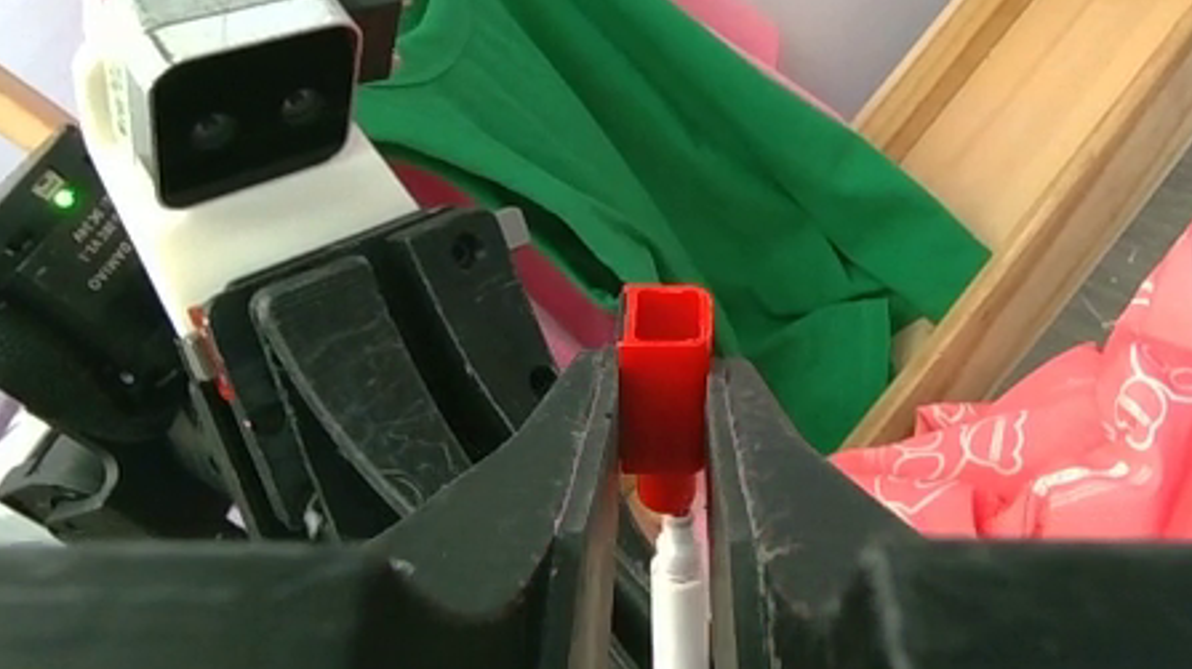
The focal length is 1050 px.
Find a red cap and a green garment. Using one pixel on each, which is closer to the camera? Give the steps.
Red cap: pixel (668, 318), depth ~ 14.1 cm
Green garment: pixel (553, 86), depth ~ 52.9 cm
Compare the depths: 14.1 < 52.9
Answer: red cap
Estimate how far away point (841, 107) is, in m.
0.842
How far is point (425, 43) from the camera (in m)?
0.454
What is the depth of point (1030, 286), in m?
0.579
